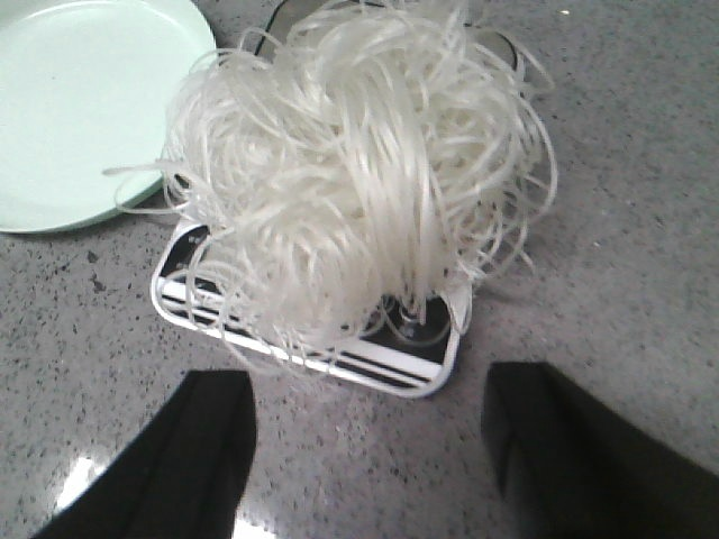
[request] does point (x=383, y=519) sit closer to the lens than point (x=482, y=19) does
[reply] Yes
[request] Point (x=221, y=216) is less than 0.5 m from camera, true?
[reply] Yes
[request] Of point (x=330, y=325) and point (x=673, y=325), which is a longer way from the camera?
[reply] Point (x=673, y=325)
[request] Check whether the distance from the camera to point (x=593, y=44) exceeds 0.62 m.
[reply] No
[request] What distance separates point (x=238, y=411) from the camera? Roughly is fine.
[reply] 0.10 m
[request] What's the length of the vector from point (x=593, y=44) to point (x=238, y=411)? Roughly is fine.
[reply] 0.33 m
[request] How far is point (x=383, y=519) away from point (x=330, y=325)? Roughly is fine.
[reply] 0.09 m
[request] In three-dimensional space, how far apart are point (x=673, y=325) and point (x=482, y=19)? Roughly is fine.
[reply] 0.21 m
